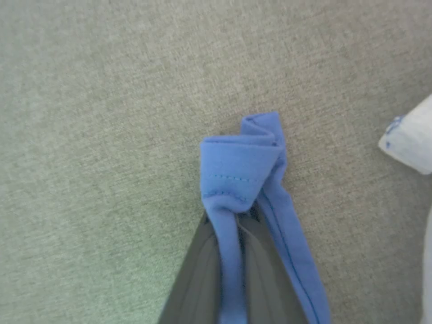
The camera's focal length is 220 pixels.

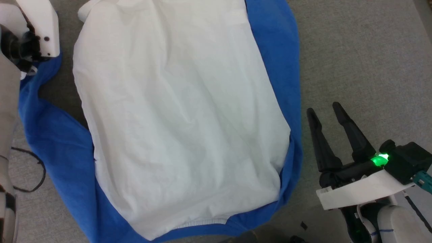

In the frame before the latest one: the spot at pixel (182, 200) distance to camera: 0.104 meters
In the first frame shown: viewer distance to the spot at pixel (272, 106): 0.097 meters
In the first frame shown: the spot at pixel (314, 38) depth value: 0.094 meters
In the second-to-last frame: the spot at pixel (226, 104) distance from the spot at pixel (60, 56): 0.086 meters
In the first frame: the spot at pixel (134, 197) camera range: 0.108 meters
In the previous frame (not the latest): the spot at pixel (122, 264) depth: 0.110 meters
